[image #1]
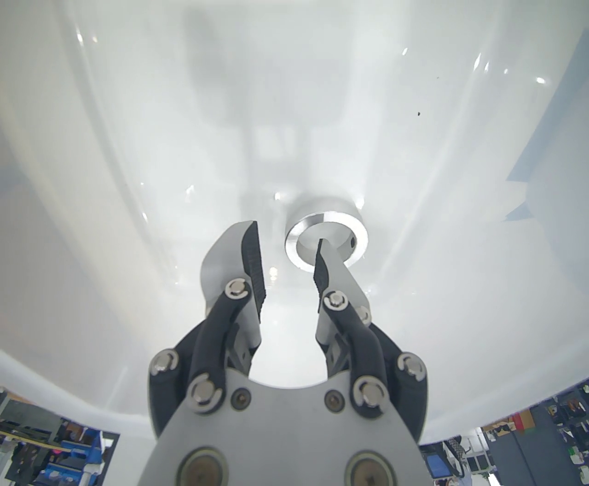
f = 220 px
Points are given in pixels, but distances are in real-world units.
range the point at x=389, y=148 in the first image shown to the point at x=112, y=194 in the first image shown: 0.16 meters
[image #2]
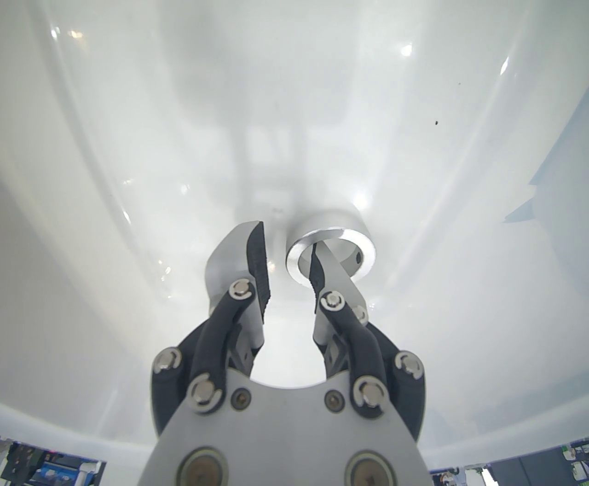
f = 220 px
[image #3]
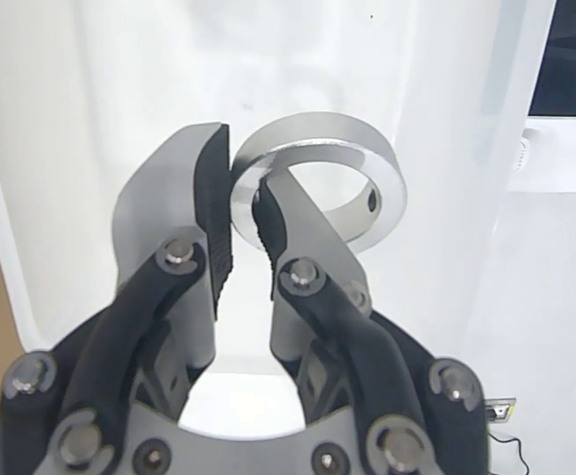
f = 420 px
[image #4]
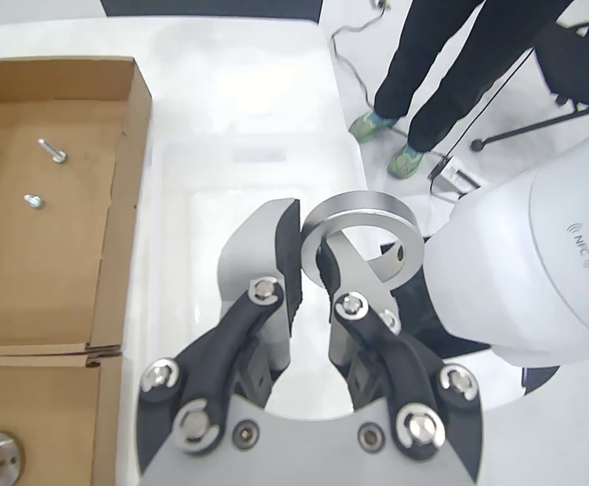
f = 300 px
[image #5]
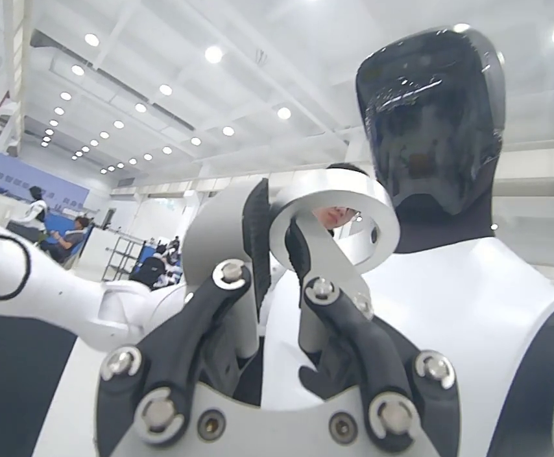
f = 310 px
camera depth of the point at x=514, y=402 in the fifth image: 0.22 meters
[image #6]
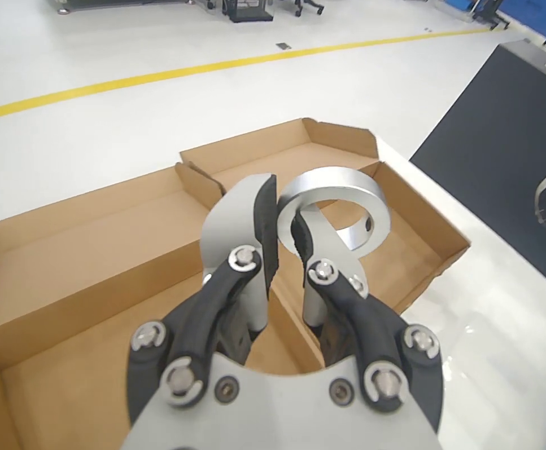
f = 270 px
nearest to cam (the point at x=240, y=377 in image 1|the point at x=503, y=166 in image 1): the point at x=240, y=377 in image 1
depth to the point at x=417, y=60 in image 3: 0.22 meters
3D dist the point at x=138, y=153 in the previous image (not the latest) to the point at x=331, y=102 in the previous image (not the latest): 5.02 meters
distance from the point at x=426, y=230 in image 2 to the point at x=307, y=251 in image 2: 0.07 meters
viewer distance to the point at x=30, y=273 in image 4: 0.32 meters
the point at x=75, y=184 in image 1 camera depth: 0.12 meters
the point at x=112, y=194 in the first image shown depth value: 0.13 meters
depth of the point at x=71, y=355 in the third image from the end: 0.24 meters
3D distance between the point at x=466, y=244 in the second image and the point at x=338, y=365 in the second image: 0.11 meters
